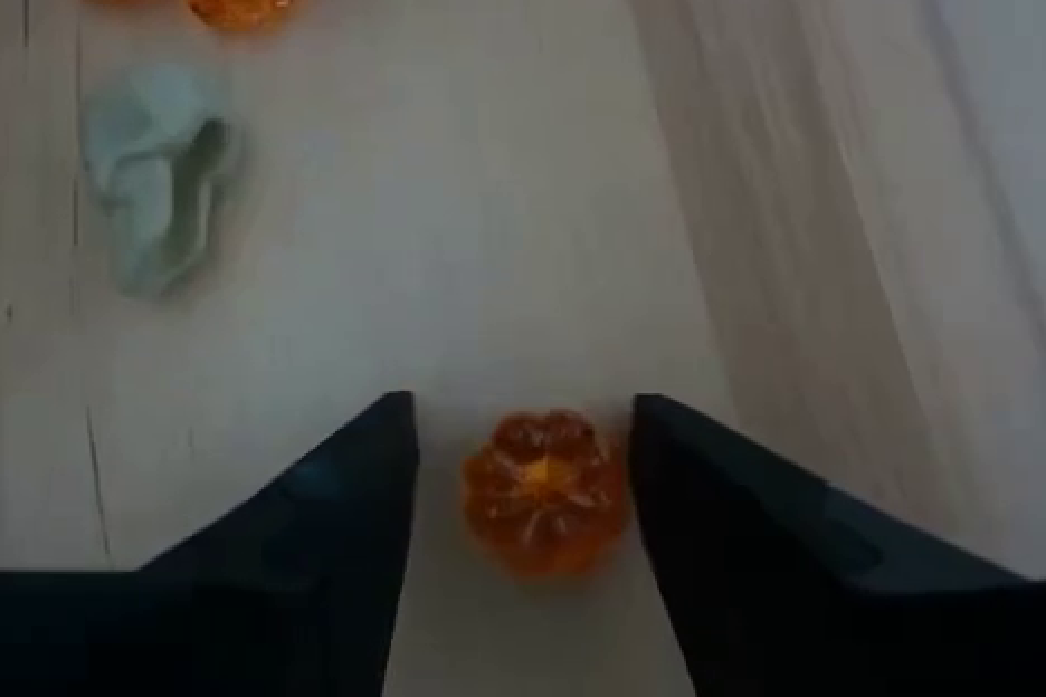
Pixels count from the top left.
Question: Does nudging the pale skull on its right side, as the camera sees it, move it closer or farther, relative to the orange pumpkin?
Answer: farther

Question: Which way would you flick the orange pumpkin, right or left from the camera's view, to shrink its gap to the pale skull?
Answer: left

